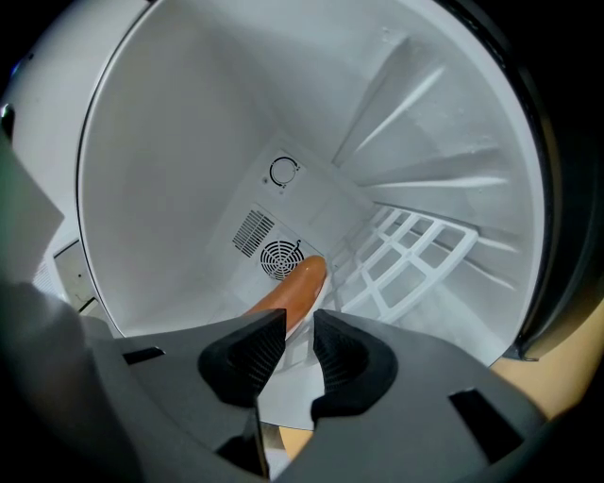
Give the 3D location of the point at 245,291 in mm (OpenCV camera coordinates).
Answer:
(-118, 111, 278)

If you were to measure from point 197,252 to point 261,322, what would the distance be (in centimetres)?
22.1

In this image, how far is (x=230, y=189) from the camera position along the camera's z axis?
0.637 feet

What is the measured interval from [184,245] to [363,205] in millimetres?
269

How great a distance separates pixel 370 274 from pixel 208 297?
0.305 m

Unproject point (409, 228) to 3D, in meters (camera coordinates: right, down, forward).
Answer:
(0.087, -0.008, 0.100)

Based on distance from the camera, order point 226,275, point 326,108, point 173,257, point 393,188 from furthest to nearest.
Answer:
point 226,275
point 173,257
point 393,188
point 326,108

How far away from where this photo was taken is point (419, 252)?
0.251ft

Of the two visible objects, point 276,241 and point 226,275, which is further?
point 226,275

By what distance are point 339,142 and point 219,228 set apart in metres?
0.232

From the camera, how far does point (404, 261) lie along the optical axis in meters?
0.083

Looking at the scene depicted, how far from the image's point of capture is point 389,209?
0.462 ft

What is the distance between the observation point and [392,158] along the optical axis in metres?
0.069

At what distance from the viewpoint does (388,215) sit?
13.8cm

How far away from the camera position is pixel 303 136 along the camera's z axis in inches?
5.92

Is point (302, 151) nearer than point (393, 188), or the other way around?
point (393, 188)

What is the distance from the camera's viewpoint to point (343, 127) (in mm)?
79
